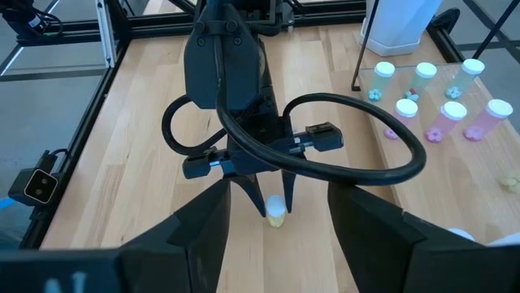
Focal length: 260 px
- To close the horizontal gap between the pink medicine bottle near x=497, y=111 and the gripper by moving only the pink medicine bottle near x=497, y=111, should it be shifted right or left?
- Left
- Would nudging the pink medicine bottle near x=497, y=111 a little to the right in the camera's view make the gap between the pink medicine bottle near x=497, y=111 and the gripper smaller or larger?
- Larger
